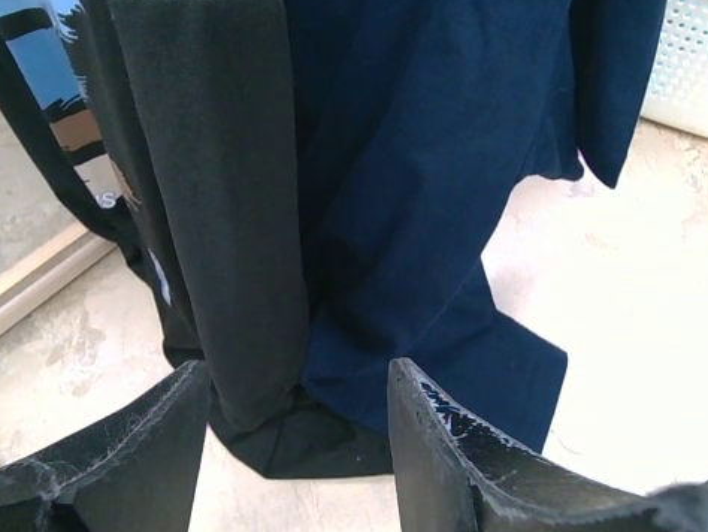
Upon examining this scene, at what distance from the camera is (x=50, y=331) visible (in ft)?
1.502

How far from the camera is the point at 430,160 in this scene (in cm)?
25.1

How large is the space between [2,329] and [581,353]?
464mm

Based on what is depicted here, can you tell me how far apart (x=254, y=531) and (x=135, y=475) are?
33.8cm

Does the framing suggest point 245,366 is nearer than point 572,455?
Yes

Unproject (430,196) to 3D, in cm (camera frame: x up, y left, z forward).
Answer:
(3.1, -3.4, 26.5)

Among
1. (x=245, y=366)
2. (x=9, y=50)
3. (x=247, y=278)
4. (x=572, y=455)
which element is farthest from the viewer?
(x=572, y=455)

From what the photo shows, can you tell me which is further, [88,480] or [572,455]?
[572,455]

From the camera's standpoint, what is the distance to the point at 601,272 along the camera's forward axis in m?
0.512

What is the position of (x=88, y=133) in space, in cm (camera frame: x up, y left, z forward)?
(9.1, 18.3, 39.2)

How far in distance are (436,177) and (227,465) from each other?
0.880 ft

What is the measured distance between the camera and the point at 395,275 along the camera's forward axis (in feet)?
1.000

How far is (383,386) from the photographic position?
380 mm

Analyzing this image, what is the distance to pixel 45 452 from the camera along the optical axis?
0.282 ft

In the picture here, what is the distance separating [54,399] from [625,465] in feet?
1.395

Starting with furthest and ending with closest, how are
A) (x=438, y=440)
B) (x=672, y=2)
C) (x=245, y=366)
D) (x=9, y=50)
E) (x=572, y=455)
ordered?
(x=672, y=2) > (x=572, y=455) > (x=9, y=50) > (x=245, y=366) > (x=438, y=440)

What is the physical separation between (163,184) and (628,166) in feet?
1.717

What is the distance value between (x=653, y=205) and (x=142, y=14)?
0.533 metres

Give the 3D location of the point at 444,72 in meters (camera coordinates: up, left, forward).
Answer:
(0.074, -0.034, 0.225)

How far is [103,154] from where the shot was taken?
1.336ft

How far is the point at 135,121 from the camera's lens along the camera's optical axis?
18.7 centimetres

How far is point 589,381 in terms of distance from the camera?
457 mm

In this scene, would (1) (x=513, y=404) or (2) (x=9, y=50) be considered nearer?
(2) (x=9, y=50)
